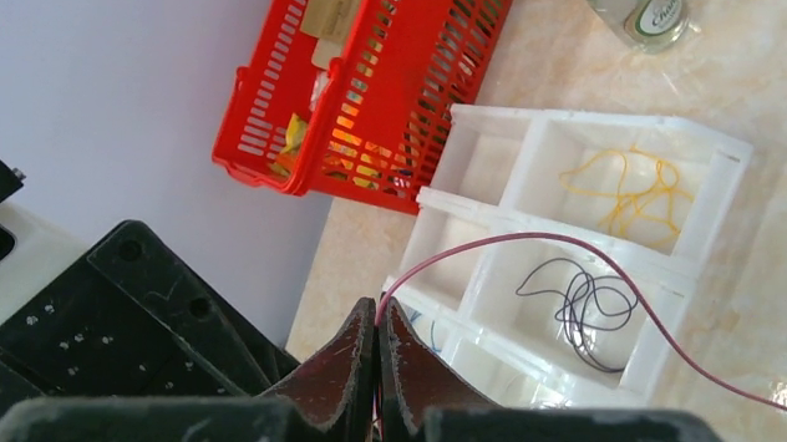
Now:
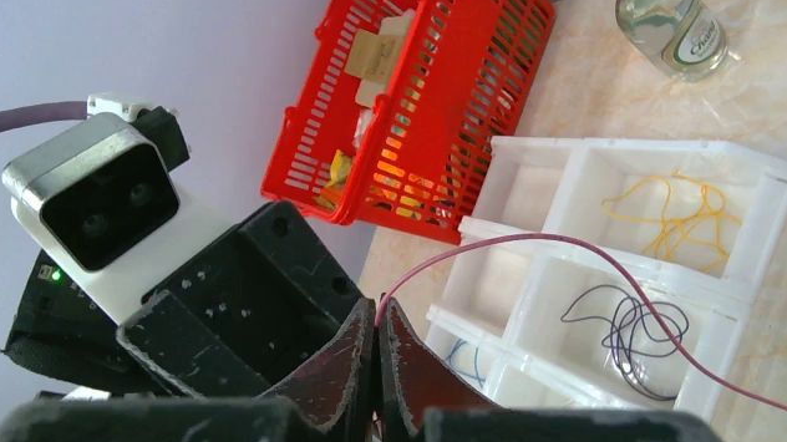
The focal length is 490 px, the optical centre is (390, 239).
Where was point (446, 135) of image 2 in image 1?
[405, 101]
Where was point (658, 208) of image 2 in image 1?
[613, 183]
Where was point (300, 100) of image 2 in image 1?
[253, 59]
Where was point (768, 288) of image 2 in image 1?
[714, 264]
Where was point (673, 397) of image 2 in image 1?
[620, 369]
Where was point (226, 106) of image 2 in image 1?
[172, 64]
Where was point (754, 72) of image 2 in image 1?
[712, 46]
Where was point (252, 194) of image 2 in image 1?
[203, 161]
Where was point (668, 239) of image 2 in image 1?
[622, 214]
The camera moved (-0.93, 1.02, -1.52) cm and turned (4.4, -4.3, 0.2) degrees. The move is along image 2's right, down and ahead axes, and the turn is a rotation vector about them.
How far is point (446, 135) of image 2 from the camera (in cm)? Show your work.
Same point in image 1: (405, 101)
Lens distortion: small
Corrected for the turn = (405, 101) rotated by (-4.4, 4.3, -0.2) degrees = (441, 140)
Parallax in x = 441 − 446 = -5 px, too small to triangulate
Depth ≈ 63.6 cm
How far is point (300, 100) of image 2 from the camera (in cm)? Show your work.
Same point in image 1: (253, 59)
Lens distortion: small
Corrected for the turn = (253, 59) rotated by (-4.4, 4.3, -0.2) degrees = (294, 104)
Parallax in x = 294 − 300 = -6 px, too small to triangulate
Depth ≈ 81.5 cm
